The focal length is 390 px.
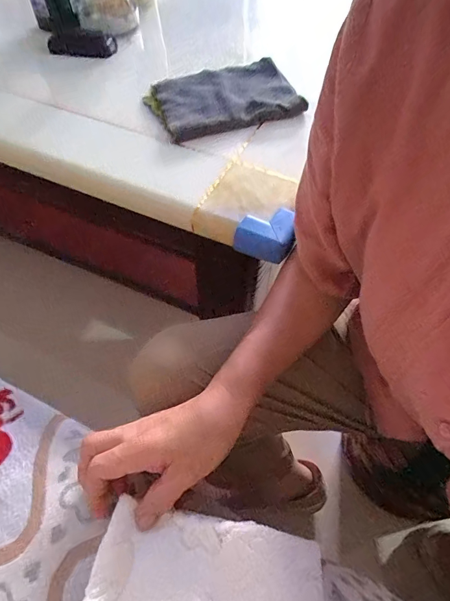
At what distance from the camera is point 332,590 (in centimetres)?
32.8

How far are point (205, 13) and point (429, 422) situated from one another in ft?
4.204

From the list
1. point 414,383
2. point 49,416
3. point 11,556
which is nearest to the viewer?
point 414,383

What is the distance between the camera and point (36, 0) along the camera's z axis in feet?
2.138

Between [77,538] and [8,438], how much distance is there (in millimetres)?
125

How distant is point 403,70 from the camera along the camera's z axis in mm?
207

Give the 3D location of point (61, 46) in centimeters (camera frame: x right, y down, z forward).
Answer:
(-29.5, -45.8, 69.6)

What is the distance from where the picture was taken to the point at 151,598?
0.289 m

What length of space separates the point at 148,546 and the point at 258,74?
2.036 ft

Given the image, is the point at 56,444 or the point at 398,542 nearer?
the point at 56,444

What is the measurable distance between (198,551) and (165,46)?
3.241 ft

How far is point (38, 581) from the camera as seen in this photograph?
30.9cm

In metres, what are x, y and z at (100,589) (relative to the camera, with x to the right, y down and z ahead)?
(-0.093, 0.215, 0.287)

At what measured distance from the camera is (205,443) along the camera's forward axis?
321mm

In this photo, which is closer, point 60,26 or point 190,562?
point 190,562

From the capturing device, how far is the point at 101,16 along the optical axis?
71.8cm

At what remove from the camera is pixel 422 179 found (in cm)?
22.0

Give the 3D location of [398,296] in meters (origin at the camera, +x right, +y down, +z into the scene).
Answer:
(0.122, -0.003, 0.271)

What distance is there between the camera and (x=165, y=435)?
1.058ft

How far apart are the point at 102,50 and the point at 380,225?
644 mm

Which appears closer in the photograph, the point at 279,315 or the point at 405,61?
the point at 405,61

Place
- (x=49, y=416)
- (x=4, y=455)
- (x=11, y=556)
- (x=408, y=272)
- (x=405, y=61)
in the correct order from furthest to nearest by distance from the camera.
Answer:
1. (x=49, y=416)
2. (x=4, y=455)
3. (x=11, y=556)
4. (x=408, y=272)
5. (x=405, y=61)
